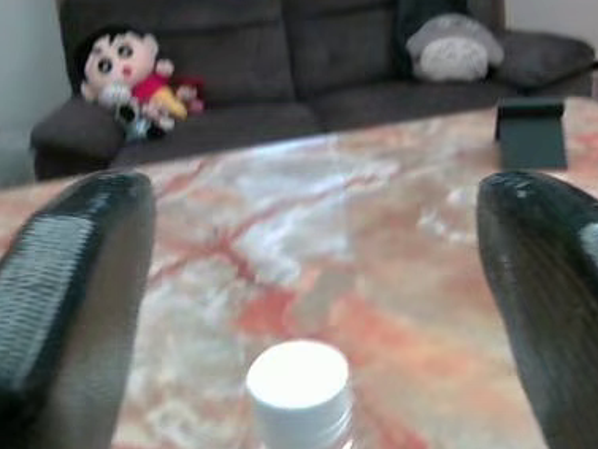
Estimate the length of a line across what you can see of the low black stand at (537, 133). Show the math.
Real size ≈ 6.5 cm
Edge pixels: (497, 133), (562, 133)
Size in the image = 562 - 497 = 65 px
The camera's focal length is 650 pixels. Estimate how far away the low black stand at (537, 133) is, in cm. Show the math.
Distance from the camera = focal length * real size / size in the image = 650 * 6.5 / 65 = 65.0 cm
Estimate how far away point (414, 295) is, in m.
0.466
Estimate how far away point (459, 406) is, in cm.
35.2
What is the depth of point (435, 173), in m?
0.695
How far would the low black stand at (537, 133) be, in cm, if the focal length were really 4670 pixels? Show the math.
Distance from the camera = focal length * real size / size in the image = 4670 * 6.5 / 65 = 467.0 cm
